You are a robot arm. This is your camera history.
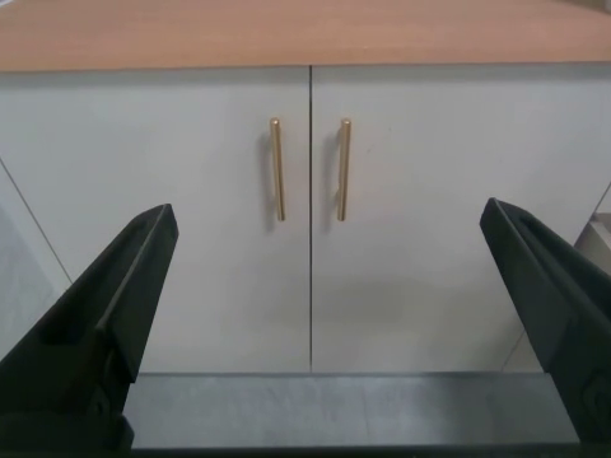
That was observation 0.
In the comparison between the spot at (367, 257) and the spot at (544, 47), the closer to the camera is the spot at (544, 47).
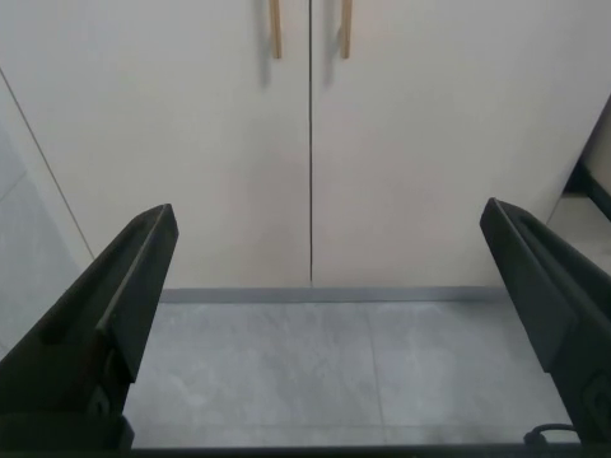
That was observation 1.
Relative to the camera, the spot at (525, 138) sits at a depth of 61.9 cm.
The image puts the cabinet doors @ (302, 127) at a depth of 60.4 cm.
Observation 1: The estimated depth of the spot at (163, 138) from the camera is 60.5 cm.
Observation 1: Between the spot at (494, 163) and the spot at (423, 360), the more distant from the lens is the spot at (423, 360).
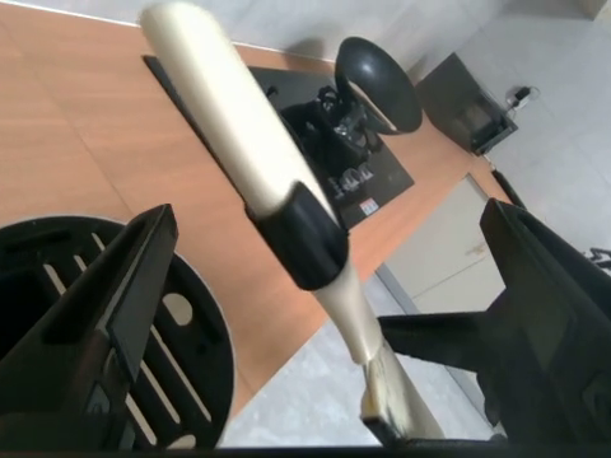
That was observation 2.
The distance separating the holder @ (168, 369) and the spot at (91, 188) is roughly 33.7 cm.
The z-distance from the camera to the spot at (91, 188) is 46.0 cm.
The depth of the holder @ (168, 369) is 19.5 cm.
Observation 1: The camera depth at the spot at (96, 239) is 73.3 cm.
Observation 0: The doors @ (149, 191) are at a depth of 56.2 cm.
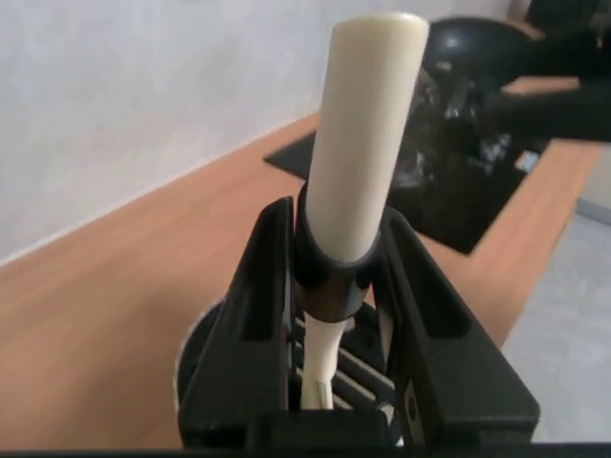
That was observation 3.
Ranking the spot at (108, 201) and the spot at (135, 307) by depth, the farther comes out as the spot at (108, 201).
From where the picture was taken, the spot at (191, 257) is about 58.3 cm away.
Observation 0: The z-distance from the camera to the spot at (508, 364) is 91.9 cm.
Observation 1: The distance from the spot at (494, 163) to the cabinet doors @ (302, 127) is 30.6 cm.
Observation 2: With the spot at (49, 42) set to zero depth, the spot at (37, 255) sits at -34.9 cm.
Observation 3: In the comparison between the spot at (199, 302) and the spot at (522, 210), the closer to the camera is the spot at (199, 302).
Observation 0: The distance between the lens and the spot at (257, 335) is 81.7 cm.
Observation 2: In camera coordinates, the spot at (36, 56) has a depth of 50.4 cm.
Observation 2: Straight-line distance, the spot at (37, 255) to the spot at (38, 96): 38.7 cm.
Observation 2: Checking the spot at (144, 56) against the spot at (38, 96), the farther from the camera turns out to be the spot at (144, 56).
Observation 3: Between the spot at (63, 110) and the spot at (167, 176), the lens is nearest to the spot at (63, 110).
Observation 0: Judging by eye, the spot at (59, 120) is 48.5 cm from the camera.
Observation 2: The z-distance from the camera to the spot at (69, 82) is 52.1 cm.
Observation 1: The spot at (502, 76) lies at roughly 55.6 cm from the camera.
